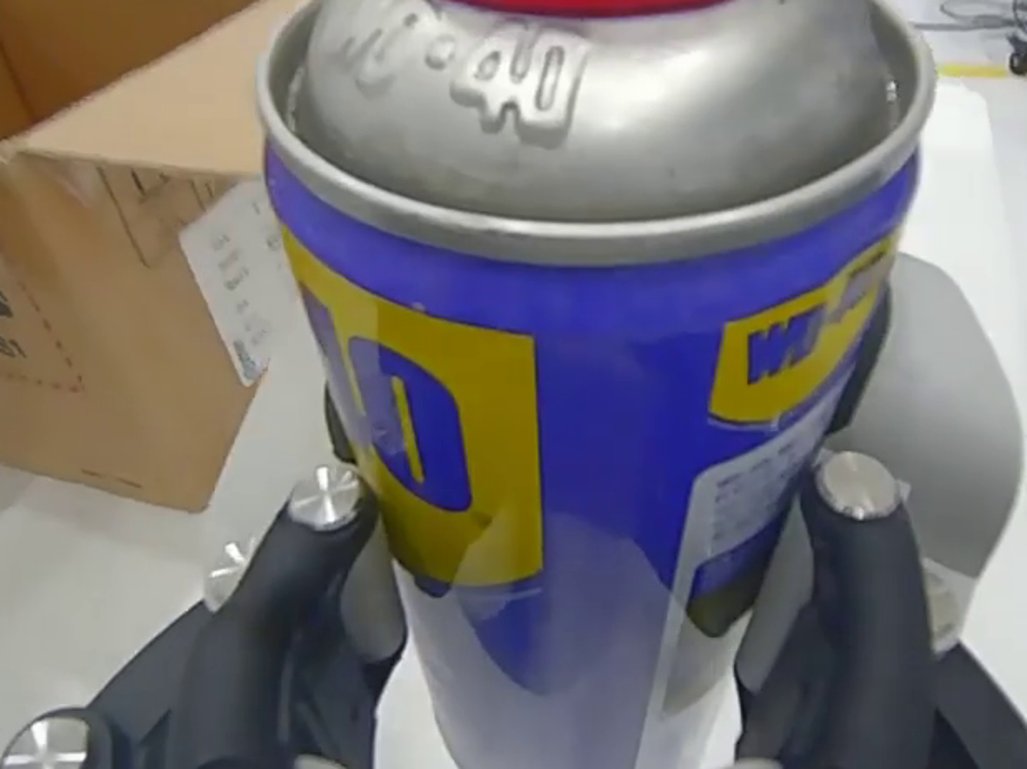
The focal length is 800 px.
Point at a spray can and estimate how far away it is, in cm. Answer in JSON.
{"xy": [591, 150], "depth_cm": 6.2}
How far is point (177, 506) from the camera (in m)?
0.310
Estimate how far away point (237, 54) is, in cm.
24.5
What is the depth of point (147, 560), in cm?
29.2
